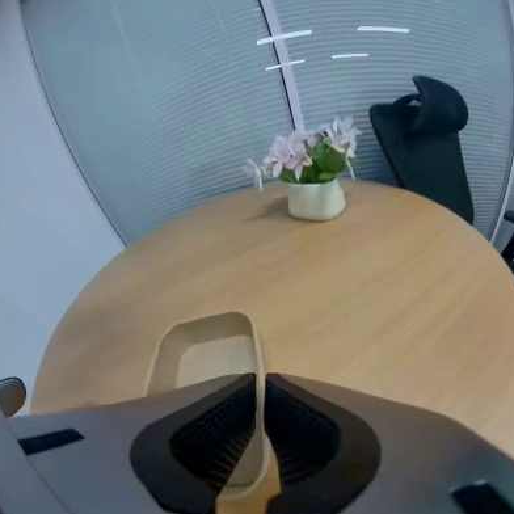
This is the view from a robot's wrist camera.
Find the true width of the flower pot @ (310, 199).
6.8 cm.
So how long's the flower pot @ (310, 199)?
11.1 cm.
